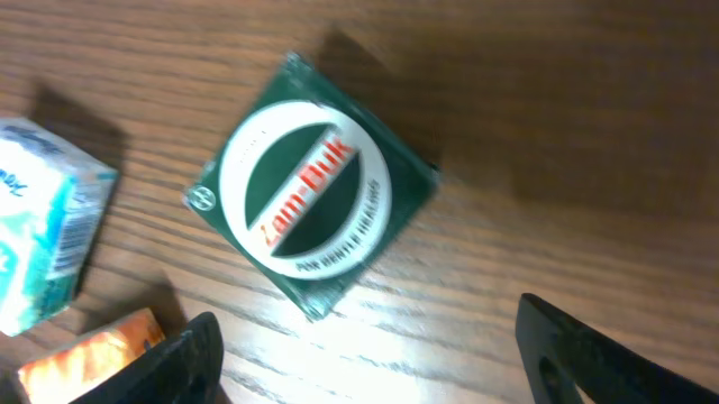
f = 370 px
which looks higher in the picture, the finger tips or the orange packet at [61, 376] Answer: the finger tips
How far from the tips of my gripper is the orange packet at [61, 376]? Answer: roughly 12.5 cm
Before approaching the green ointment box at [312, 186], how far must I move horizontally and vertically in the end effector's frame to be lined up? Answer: 1.3 cm left, 2.9 cm up
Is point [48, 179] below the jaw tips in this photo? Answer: no
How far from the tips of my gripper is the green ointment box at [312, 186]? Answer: roughly 4.4 cm
